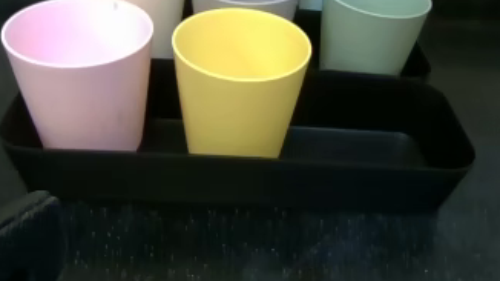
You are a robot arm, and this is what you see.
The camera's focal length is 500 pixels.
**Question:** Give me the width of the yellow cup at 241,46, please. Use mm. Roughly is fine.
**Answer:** approximately 67 millimeters

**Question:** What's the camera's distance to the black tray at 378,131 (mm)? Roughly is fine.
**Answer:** approximately 361 millimeters

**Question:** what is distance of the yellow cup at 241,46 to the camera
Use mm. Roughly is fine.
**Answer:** approximately 315 millimeters

